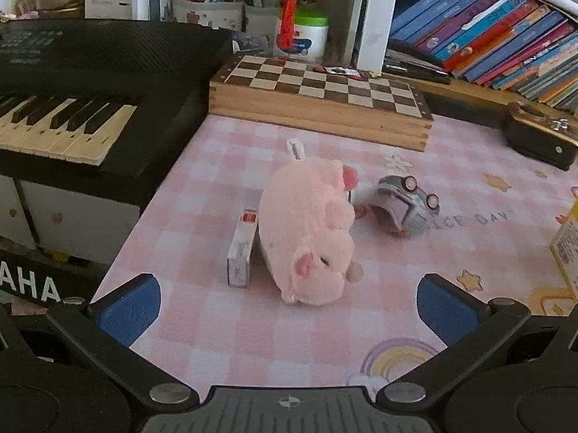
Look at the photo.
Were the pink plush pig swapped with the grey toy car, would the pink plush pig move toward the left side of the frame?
No

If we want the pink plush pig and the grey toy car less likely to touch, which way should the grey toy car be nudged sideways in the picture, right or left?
Right

